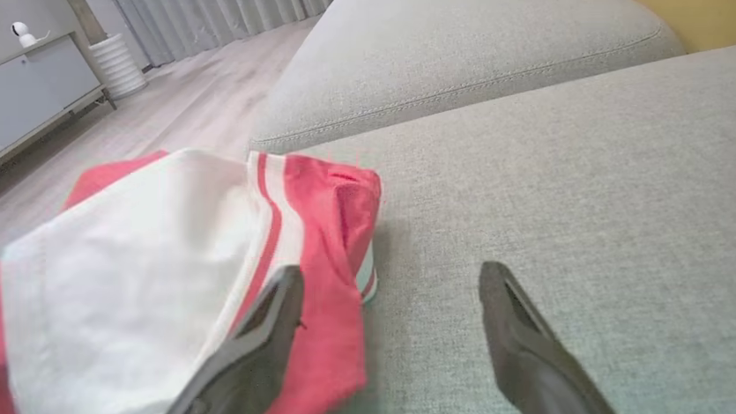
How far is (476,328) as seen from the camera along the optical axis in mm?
162

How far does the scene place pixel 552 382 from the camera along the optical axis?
0.07 metres

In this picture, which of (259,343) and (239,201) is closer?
(259,343)

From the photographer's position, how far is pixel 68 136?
2.64 m

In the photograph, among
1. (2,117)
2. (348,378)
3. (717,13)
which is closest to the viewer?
(348,378)

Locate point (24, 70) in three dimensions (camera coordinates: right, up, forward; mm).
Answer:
(-1741, 693, 2277)

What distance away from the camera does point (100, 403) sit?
12.6 cm

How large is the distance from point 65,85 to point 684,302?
305.0 cm

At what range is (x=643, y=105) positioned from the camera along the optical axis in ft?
0.88

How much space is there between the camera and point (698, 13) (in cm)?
48.0

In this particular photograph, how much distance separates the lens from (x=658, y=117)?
0.25 m

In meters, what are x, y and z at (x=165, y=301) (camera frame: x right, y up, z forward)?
(-0.065, -0.031, 0.140)

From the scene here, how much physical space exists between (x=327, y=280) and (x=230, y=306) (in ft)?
0.11

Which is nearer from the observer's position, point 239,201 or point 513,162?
point 239,201

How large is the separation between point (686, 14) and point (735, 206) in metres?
0.45

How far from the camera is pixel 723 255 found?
0.16 m

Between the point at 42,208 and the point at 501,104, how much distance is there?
1940 millimetres

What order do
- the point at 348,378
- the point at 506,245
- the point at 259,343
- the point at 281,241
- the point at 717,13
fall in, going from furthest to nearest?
the point at 717,13 > the point at 506,245 > the point at 281,241 > the point at 348,378 > the point at 259,343

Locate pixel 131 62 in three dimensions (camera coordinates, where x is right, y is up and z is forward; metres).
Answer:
(-1.625, 0.988, 3.120)

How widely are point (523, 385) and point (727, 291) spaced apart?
0.12 m

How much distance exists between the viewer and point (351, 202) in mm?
192

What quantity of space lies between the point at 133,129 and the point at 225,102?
54.7 cm
